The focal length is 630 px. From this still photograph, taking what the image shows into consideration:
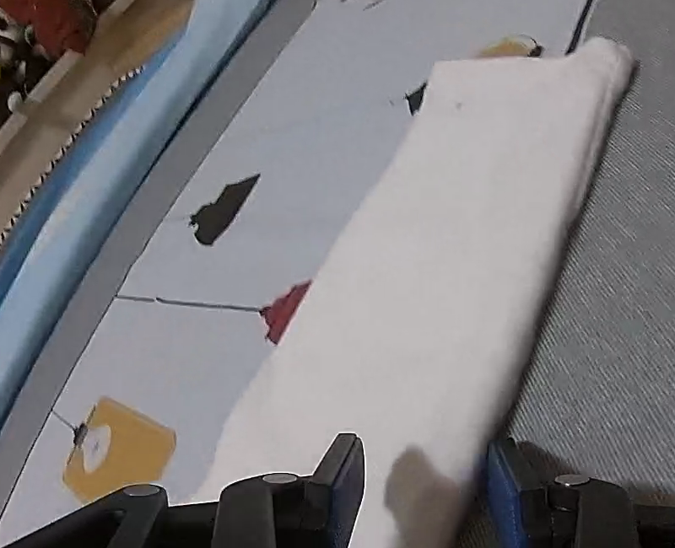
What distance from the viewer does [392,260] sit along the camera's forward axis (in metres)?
0.24

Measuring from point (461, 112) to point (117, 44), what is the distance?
111.6cm

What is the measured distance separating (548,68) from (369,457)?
0.548 ft

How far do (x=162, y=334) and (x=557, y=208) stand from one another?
0.785ft

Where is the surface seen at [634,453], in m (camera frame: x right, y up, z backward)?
(0.071, -0.043, -0.135)

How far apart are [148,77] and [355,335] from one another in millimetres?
770

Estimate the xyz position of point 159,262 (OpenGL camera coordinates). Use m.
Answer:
(-0.122, 0.008, -0.422)

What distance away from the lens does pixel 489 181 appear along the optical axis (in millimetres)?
227

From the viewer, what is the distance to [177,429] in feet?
0.93

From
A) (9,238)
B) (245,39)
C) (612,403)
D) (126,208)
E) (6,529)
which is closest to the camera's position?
(612,403)

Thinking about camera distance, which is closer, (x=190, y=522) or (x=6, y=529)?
(x=190, y=522)

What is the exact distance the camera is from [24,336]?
506 millimetres

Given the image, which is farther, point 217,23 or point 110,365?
point 217,23

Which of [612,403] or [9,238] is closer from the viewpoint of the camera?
[612,403]

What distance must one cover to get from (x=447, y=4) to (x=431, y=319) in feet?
0.81

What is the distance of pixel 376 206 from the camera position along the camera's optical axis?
0.27 metres

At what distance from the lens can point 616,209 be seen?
18.4 cm

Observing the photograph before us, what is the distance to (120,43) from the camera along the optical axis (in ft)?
3.88

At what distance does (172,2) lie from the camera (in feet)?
3.91

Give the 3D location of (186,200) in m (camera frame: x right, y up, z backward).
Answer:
(-0.112, 0.054, -0.457)

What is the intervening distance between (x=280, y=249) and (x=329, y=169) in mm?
51

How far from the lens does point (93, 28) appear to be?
113.8cm

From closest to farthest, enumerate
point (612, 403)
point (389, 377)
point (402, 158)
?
point (612, 403), point (389, 377), point (402, 158)
